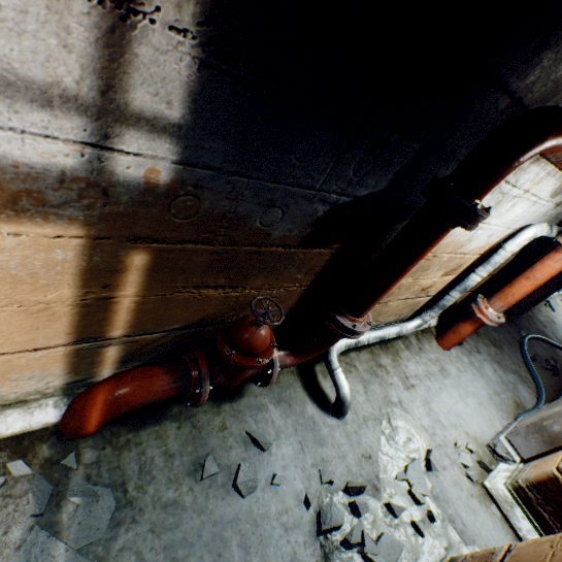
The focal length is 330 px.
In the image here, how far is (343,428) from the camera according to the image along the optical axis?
8.54ft

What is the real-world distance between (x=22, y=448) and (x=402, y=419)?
2.66 metres

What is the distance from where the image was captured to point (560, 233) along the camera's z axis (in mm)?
3050

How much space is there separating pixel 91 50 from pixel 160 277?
836 millimetres

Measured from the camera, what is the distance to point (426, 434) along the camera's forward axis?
9.64ft

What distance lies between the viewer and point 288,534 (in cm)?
193

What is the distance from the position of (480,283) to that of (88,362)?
4.15m

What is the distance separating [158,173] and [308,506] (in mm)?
2100

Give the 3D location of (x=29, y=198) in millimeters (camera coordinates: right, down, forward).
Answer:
(-686, -226, 939)

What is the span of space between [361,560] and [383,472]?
669 mm

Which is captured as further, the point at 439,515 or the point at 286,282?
the point at 439,515

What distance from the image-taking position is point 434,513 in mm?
2363

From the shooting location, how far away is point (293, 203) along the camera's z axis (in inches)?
55.3

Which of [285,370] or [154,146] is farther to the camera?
[285,370]

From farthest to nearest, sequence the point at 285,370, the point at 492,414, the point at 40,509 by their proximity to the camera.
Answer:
the point at 492,414 → the point at 285,370 → the point at 40,509

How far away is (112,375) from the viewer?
182 centimetres

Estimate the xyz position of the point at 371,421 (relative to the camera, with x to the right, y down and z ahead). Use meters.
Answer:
(0.78, 1.19, 2.78)

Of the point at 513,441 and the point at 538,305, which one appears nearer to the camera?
the point at 513,441

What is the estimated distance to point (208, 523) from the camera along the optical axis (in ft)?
5.93

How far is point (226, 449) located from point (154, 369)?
0.72 meters

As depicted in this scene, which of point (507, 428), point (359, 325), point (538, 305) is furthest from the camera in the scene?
point (538, 305)

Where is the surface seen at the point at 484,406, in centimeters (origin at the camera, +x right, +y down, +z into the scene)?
(231, 143, 364)

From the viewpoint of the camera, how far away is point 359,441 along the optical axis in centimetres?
258
